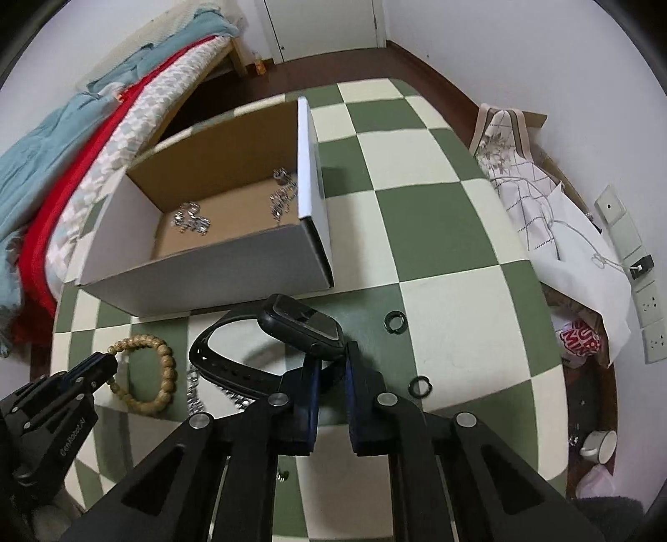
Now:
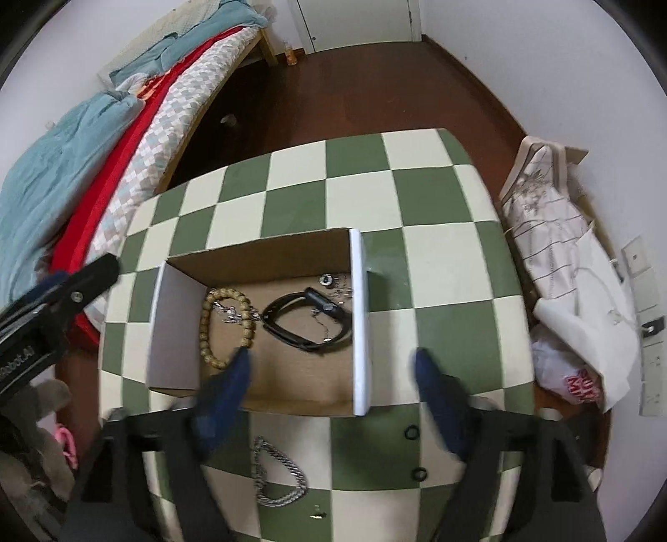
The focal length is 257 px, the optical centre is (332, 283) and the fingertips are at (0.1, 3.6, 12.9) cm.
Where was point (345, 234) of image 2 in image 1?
[294, 106]
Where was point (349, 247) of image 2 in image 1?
[296, 117]
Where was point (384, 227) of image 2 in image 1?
[339, 137]
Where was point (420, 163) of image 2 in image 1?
[372, 97]
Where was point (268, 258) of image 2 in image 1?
[220, 155]
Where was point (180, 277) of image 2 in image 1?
[134, 189]
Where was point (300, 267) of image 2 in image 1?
[253, 169]
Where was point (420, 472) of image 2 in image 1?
[420, 382]
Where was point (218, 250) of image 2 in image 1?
[171, 147]
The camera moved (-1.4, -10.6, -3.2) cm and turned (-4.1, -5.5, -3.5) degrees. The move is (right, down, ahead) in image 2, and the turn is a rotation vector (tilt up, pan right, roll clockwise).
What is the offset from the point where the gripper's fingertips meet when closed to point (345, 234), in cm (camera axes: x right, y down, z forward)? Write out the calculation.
In image 1: (294, 106)
Lens distortion: too large to triangulate
Estimated depth: about 17.7 cm
Right of the camera = (x - centre x) * depth / focal length = (345 - 332) * 17.7 / 257 = 0.9 cm
Down from the camera = (y - centre y) * depth / focal length = (234 - 283) * 17.7 / 257 = -3.4 cm
Offset = (right, down, depth) - fingertips = (0.9, -3.4, 17.7) - (0.1, 3.6, 12.9) = (0.8, -7.0, 4.8) cm
Between the fingers? no
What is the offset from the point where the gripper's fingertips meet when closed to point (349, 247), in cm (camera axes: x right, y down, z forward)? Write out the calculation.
In image 1: (296, 117)
Lens distortion: too large to triangulate
Estimated depth: about 19.3 cm
Right of the camera = (x - centre x) * depth / focal length = (349 - 332) * 19.3 / 257 = 1.3 cm
Down from the camera = (y - centre y) * depth / focal length = (247 - 283) * 19.3 / 257 = -2.7 cm
Offset = (right, down, depth) - fingertips = (1.3, -2.7, 19.3) - (0.1, 3.6, 12.9) = (1.2, -6.3, 6.4) cm
Between the fingers? no
